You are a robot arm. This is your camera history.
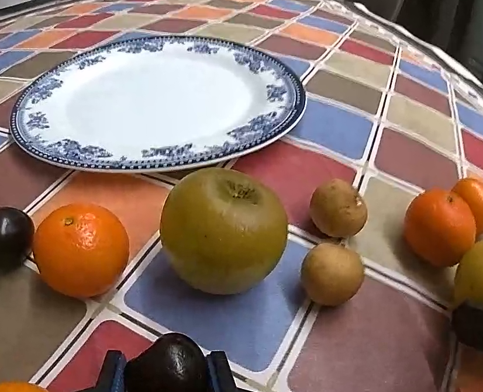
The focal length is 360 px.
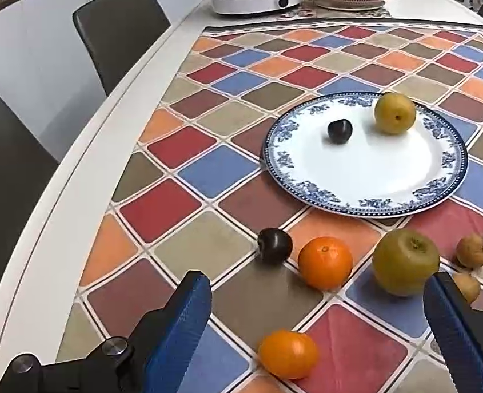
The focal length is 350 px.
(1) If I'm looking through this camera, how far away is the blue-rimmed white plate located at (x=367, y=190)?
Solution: 312 millimeters.
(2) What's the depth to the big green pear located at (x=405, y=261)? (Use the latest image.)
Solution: 210 millimeters.
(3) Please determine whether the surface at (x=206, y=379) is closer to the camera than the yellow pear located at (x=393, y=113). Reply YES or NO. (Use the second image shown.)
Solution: YES.
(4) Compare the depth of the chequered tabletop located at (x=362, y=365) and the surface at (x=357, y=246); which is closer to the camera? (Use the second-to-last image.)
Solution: The chequered tabletop located at (x=362, y=365).
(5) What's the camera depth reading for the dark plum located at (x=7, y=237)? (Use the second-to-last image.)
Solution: 134 millimeters.
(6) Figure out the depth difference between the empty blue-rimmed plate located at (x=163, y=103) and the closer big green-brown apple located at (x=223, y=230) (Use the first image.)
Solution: 132 millimeters.
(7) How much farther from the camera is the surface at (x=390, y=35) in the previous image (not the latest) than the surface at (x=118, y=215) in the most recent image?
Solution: 158 millimeters.
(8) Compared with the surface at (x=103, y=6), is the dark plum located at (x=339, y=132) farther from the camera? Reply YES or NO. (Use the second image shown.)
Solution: NO.
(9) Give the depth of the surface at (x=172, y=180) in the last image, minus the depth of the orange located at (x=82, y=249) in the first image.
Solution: 256 millimeters.
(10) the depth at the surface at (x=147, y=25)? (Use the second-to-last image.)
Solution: 418 millimeters.
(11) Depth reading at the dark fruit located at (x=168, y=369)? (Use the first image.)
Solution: 97 millimeters.
